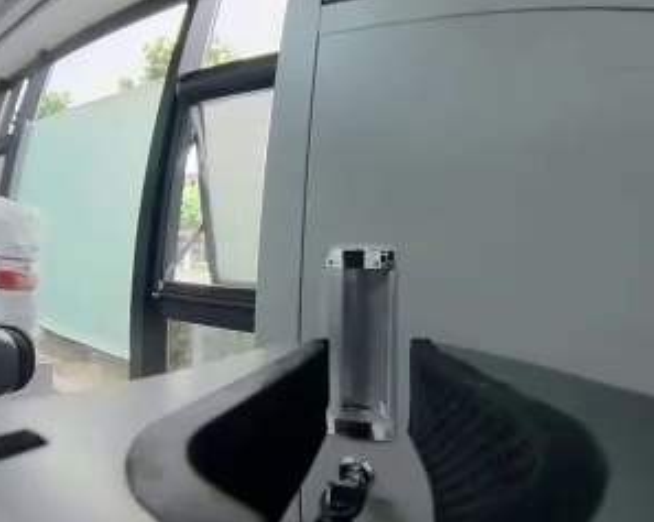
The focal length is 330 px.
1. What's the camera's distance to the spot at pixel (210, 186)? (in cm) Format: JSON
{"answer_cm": 127.1}
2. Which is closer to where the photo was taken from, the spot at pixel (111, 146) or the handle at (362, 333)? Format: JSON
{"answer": "handle at (362, 333)"}
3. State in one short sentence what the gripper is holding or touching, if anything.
The gripper doesn't appear to be holding anything, though its open jaws are on either side of a clear, silvery handle.
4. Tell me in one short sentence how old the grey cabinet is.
I can't tell the cabinet's age from the photo.
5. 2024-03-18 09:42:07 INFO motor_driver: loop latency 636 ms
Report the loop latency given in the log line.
636 ms
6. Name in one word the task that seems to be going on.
Opening
